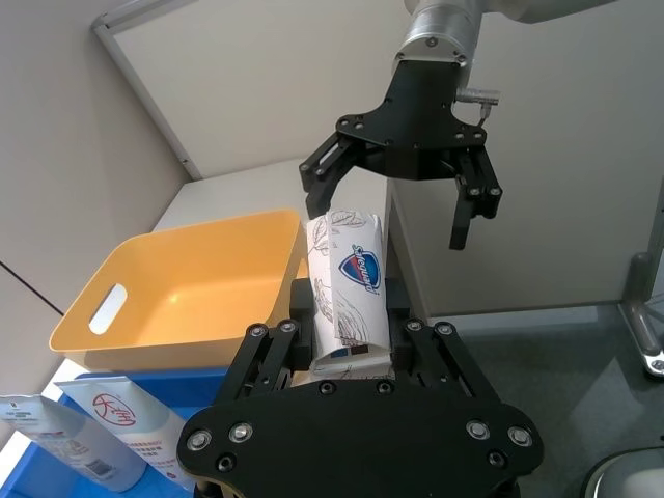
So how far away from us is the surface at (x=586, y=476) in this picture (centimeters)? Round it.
88 cm
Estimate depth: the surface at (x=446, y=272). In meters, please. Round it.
1.12 m
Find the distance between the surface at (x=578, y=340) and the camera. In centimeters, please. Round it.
117 cm
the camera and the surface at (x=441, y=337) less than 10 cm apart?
No
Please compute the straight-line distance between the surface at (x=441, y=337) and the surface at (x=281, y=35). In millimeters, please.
761 mm
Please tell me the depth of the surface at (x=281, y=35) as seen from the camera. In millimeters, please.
757 mm
